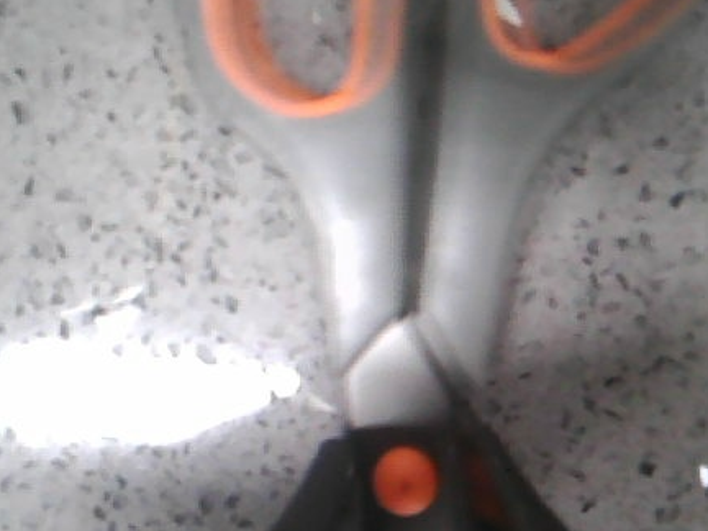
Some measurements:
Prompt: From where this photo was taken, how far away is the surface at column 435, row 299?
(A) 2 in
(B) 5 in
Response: B

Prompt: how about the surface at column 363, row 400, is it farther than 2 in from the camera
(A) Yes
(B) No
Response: A

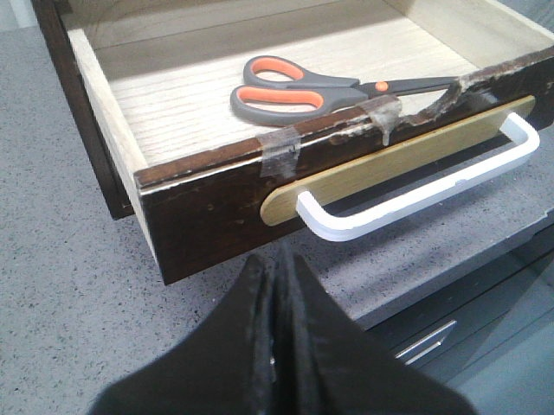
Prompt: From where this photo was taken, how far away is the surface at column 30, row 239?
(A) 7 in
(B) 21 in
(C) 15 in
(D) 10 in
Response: C

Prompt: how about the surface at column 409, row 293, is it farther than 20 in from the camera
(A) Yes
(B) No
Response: B

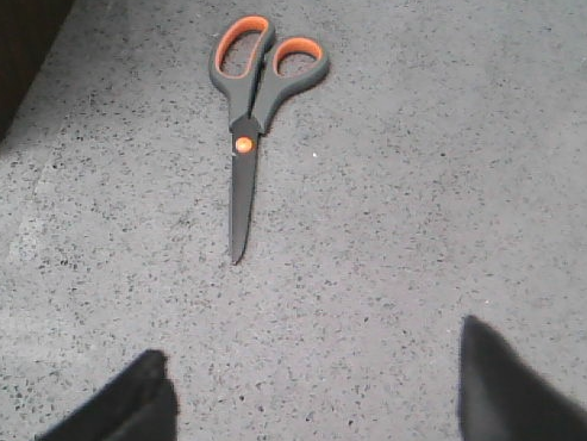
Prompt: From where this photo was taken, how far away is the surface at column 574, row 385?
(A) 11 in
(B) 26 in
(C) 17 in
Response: A

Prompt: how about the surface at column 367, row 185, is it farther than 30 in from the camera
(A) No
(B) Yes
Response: A

